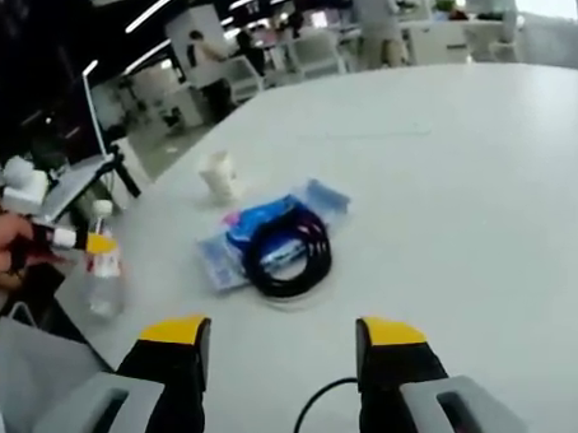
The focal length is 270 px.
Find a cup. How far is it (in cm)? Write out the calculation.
Pixel: (217, 167)
Edge pixels: (207, 184), (235, 170)
Size in pixels = √((235 - 207)² + (184 - 170)²) = 31 px
Real size ≈ 5.5 cm
Distance = focal length · real size / size in pixels = 270 · 5.5 / 31 = 47.9 cm
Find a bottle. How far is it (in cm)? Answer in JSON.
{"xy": [106, 287], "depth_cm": 31.3}
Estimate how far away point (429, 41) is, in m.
2.331
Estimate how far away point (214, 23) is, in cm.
418.2
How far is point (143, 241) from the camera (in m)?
0.500
